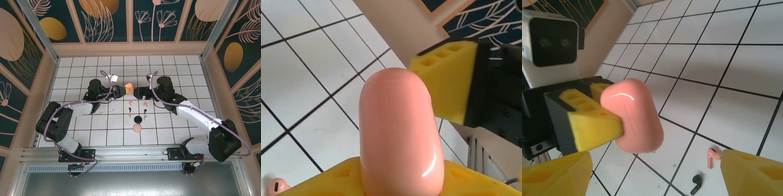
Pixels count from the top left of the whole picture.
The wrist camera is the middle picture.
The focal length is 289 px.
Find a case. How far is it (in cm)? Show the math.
Position in the image: (399, 127)
Opposite edges: (359, 139), (438, 135)
Apparent size = √((438 - 359)² + (139 - 135)²) = 79 px
Real size ≈ 2.1 cm
Depth = focal length × real size / apparent size = 289 × 2.1 / 79 = 7.7 cm
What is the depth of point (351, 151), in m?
0.369
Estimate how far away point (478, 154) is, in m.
0.704
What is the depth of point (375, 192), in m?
0.067
